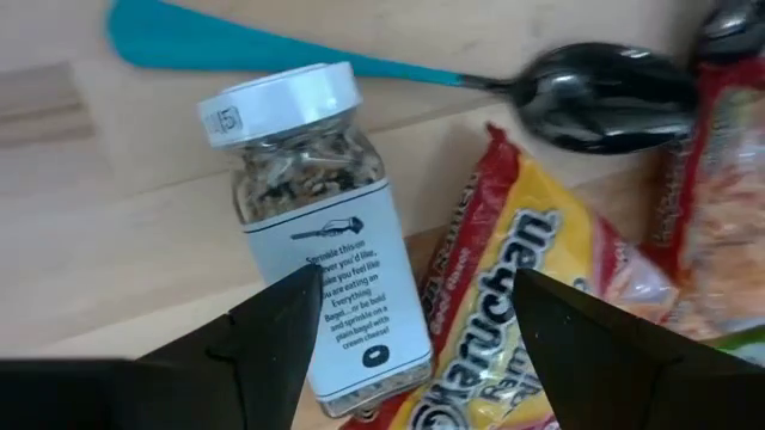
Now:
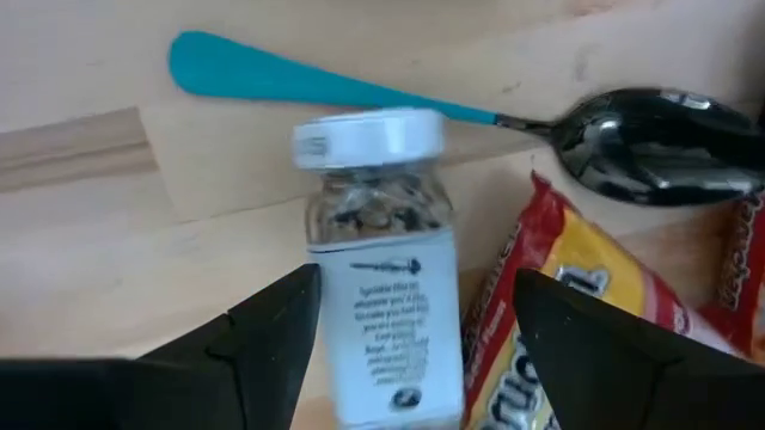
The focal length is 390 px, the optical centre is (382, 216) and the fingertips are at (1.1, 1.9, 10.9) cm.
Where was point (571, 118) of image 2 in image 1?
[528, 74]
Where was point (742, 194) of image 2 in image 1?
[675, 137]
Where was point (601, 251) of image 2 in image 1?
[554, 194]
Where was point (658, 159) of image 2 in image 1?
[607, 110]
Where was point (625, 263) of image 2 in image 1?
[576, 205]
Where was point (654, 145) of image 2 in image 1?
[603, 96]
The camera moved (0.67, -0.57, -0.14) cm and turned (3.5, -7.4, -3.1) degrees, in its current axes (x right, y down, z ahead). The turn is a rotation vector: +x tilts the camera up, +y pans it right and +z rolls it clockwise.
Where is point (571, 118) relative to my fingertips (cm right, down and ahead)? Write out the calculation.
Match in image 1: (528, 74)
Lens distortion: small
With the camera's turn undone = (528, 74) rotated by (-3.5, 7.4, 3.1) degrees = (592, 103)
Disparity in x = 592 - 571 = 21 px
Pixels from centre = 592 - 382 = 210 px
Depth = (focal length * move right - pixels from centre * move ahead) / disparity = (390 * 0.67 - 210 * (-0.14)) / 21 = (261.3 - (-29.4)) / 21 = 290.7 / 21 = 13.8 cm
Right of the camera = (x - centre x) * depth / focal length = (571 - 382) * 13.8 / 390 = 6.7 cm
Down from the camera = (y - centre y) * depth / focal length = (118 - 216) * 13.8 / 390 = -3.5 cm
Offset = (right, down, depth) - fingertips = (6.7, -3.5, 13.8) - (1.1, 1.9, 10.9) = (5.6, -5.4, 2.9) cm
Is that point where the fingertips would close? no
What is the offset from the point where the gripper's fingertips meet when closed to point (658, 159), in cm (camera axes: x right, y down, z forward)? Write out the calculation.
Match in image 1: (607, 110)
Lens distortion: small
With the camera's turn undone = (607, 110) rotated by (-3.5, 7.4, 3.1) degrees = (681, 141)
Disparity in x = 681 - 658 = 23 px
Pixels from centre = 681 - 382 = 299 px
Depth = (focal length * move right - pixels from centre * move ahead) / disparity = (390 * 0.67 - 299 * (-0.14)) / 23 = (261.3 - (-41.86)) / 23 = 303.16 / 23 = 13.2 cm
Right of the camera = (x - centre x) * depth / focal length = (658 - 382) * 13.2 / 390 = 9.3 cm
Down from the camera = (y - centre y) * depth / focal length = (159 - 216) * 13.2 / 390 = -1.9 cm
Offset = (right, down, depth) - fingertips = (9.3, -1.9, 13.2) - (1.1, 1.9, 10.9) = (8.2, -3.8, 2.3) cm
Is that point where the fingertips would close? no
